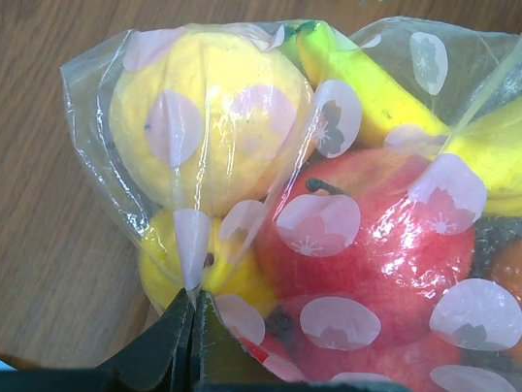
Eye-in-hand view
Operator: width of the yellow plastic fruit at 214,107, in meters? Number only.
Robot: 0.074
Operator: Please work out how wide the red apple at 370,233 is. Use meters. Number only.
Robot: 0.073
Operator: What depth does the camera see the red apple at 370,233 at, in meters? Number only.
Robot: 0.126
